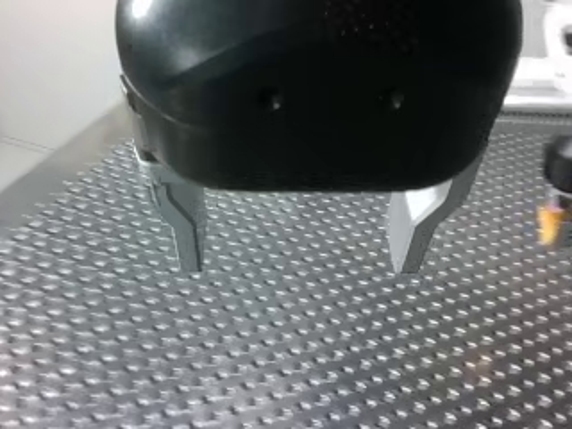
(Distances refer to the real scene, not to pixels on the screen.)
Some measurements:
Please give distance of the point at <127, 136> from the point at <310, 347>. I get 349 mm.
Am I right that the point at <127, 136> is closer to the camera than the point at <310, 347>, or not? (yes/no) no
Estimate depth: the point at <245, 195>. Estimated at 545 mm.
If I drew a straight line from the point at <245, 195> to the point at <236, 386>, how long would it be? About 225 mm apart.
